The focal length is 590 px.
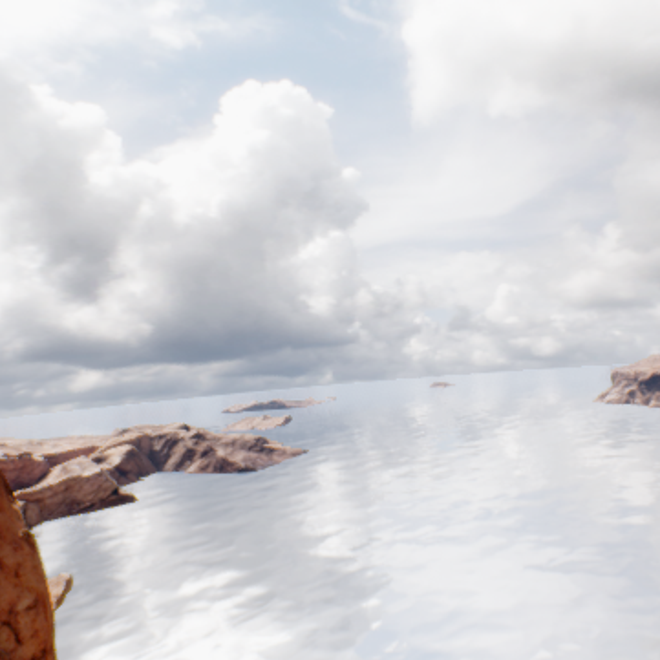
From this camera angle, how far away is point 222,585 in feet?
246

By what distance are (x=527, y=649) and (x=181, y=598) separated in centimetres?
4008

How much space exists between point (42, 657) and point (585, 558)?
181 ft

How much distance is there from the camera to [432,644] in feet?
176

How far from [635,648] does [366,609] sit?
2597 cm

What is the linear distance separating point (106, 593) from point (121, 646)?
16.4 meters

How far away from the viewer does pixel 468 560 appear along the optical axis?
7239 cm

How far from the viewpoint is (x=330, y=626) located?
6027cm

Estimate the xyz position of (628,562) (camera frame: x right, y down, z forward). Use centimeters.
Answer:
(3461, 2646, 6519)

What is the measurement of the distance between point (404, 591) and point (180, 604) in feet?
82.7

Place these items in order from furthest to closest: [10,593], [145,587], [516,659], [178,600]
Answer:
[145,587] > [178,600] > [10,593] > [516,659]

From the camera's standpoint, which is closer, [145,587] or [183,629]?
[183,629]

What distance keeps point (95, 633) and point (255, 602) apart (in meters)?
15.7

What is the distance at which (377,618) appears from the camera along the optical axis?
6028cm

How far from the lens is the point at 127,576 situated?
271 ft

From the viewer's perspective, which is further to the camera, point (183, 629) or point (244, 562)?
point (244, 562)

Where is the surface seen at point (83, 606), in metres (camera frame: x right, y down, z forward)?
(-27.04, 31.16, 74.49)

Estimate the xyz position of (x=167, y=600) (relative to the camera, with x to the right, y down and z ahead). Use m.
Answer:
(-17.41, 30.42, 72.69)

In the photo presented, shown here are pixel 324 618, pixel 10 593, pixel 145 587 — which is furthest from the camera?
pixel 145 587

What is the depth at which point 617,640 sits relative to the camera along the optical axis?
4950 centimetres

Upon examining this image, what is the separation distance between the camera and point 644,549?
6826cm

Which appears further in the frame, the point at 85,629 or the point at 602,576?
the point at 85,629

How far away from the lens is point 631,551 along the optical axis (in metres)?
68.2
